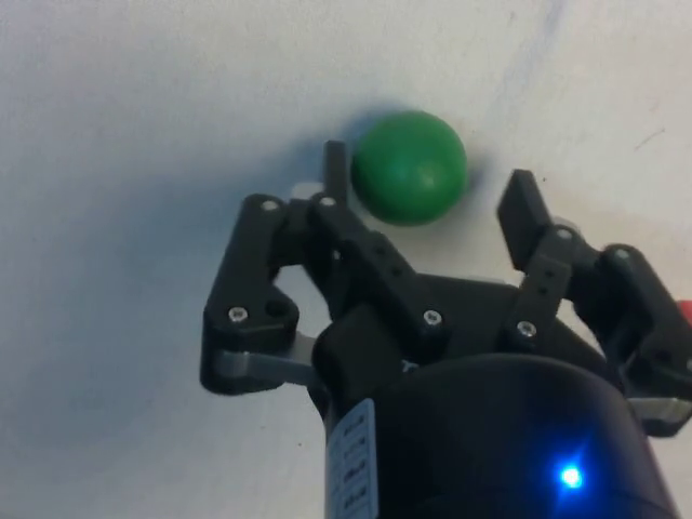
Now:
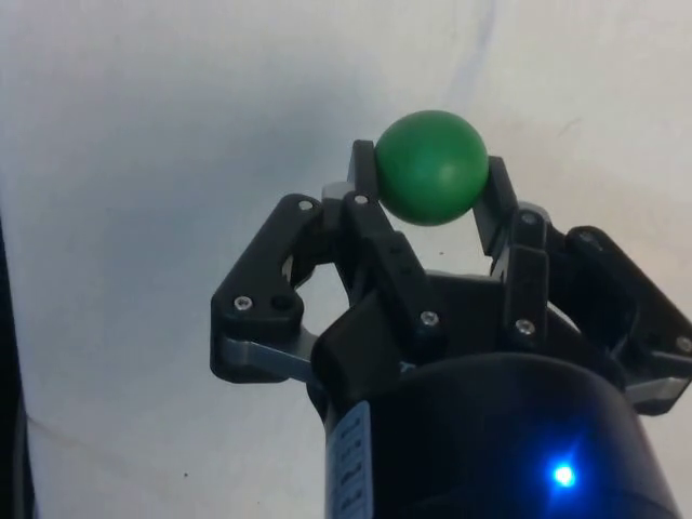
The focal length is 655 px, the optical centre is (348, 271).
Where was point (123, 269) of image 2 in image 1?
[58, 313]
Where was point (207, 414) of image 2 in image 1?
[168, 479]
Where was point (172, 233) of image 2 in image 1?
[122, 268]
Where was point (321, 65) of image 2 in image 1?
[328, 51]
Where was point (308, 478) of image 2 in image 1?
out of view
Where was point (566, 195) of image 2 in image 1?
[634, 224]
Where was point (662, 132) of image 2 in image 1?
out of view
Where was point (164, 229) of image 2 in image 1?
[112, 264]
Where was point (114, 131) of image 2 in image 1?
[39, 136]
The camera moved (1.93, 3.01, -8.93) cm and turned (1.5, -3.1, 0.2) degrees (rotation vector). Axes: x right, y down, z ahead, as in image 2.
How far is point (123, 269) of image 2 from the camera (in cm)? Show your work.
In image 1: (58, 313)
Lens distortion: small
Without the rotation = (58, 313) rotated by (-1.5, 3.1, -0.2) degrees = (99, 330)
Disparity in y = 330 − 269 = 61 px
Pixels from centre = 330 − 271 = 59 px
Depth = (focal length × move down − pixels from centre × move ahead) / disparity = (655 × 3.01 − 59 × (-8.93)) / 61 = (1971.55 − (-526.87)) / 61 = 2498.42 / 61 = 41.0 cm
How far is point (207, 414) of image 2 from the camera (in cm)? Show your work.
In image 1: (168, 479)
Lens distortion: small
Without the rotation = (168, 479) rotated by (-1.5, 3.1, -0.2) degrees = (205, 496)
Disparity in y = 496 − 414 = 82 px
Pixels from centre = 496 − 271 = 225 px
Depth = (focal length × move down − pixels from centre × move ahead) / disparity = (655 × 3.01 − 225 × (-8.93)) / 82 = (1971.55 − (-2009.25)) / 82 = 3980.8 / 82 = 48.5 cm
